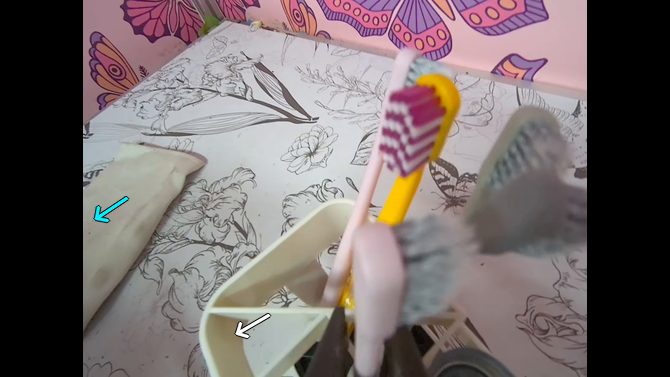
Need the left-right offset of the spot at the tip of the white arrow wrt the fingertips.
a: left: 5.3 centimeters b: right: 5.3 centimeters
a
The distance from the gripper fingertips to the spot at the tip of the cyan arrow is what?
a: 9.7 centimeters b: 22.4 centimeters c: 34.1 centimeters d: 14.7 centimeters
c
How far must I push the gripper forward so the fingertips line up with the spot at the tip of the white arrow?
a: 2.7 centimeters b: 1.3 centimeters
b
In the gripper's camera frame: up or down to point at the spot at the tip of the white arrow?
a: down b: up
a
